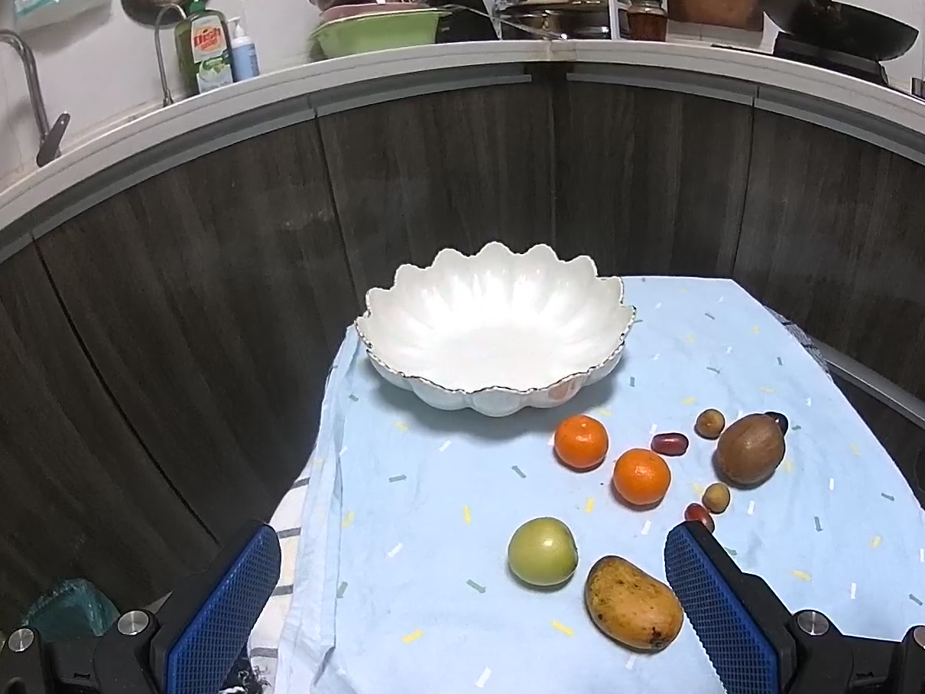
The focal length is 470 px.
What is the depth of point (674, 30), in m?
0.860
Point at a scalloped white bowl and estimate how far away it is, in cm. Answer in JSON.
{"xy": [497, 330], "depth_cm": 55.3}
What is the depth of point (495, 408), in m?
0.394
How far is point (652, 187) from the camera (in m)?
0.675
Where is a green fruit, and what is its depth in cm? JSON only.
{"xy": [543, 555], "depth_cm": 28.9}
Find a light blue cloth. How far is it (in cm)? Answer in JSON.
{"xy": [446, 686], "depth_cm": 25.5}
